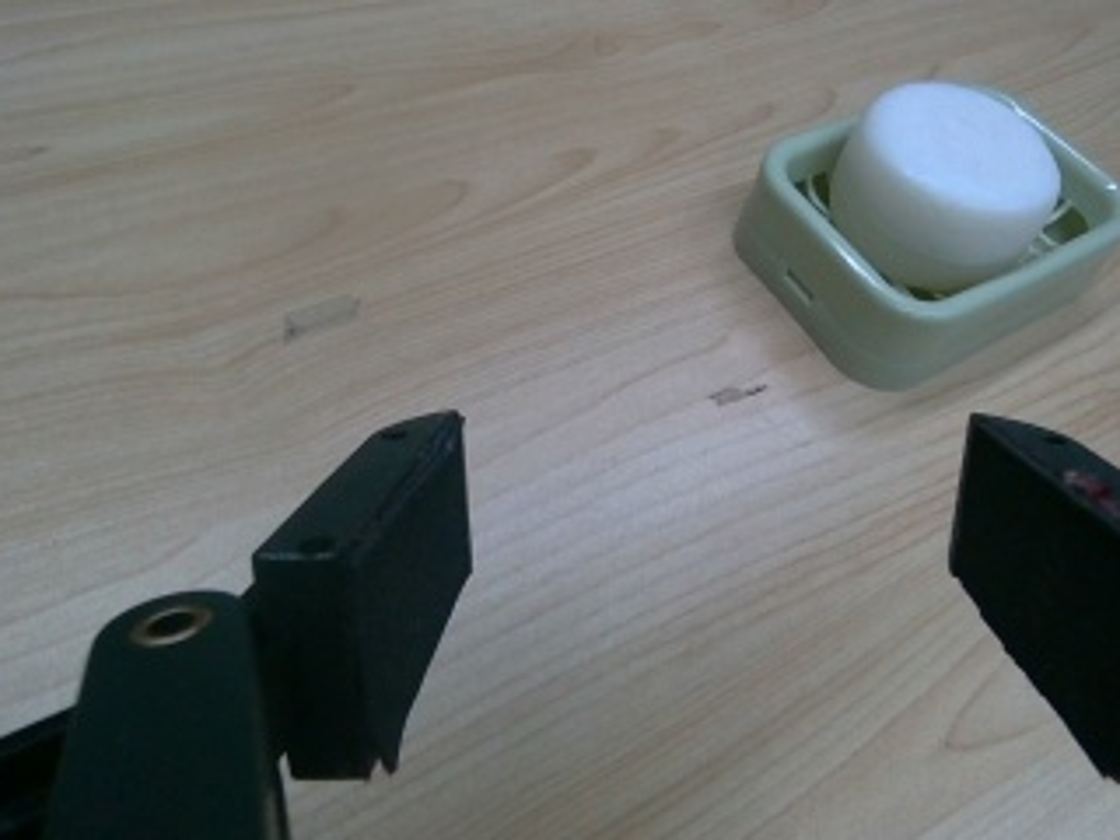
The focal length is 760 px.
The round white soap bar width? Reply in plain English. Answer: Maybe 6.4 cm.
